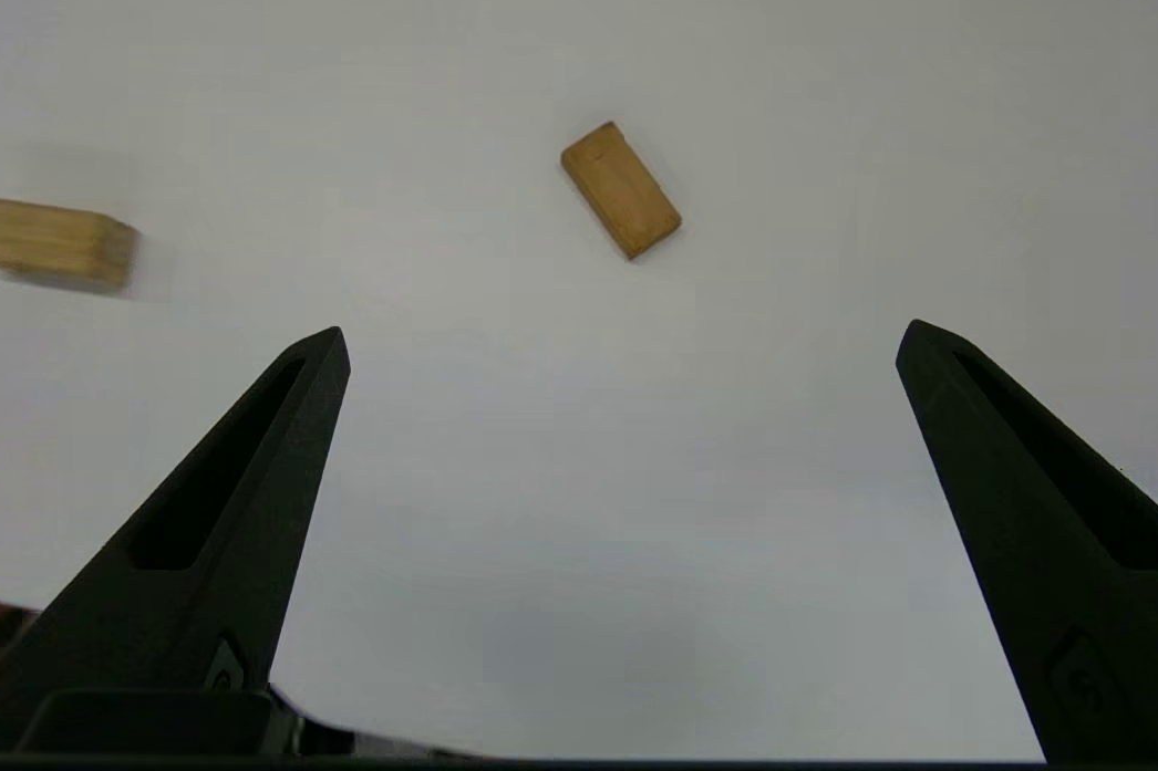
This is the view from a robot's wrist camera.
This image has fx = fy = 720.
How wide does the light-tan wooden block near (620, 188) measure?
[1] 19 millimeters [2] 11 millimeters [3] 33 millimeters [4] 56 millimeters
-> [3]
Figure out the length of the light-tan wooden block near (620, 188).
[1] 63 millimeters [2] 40 millimeters [3] 15 millimeters [4] 25 millimeters
-> [1]
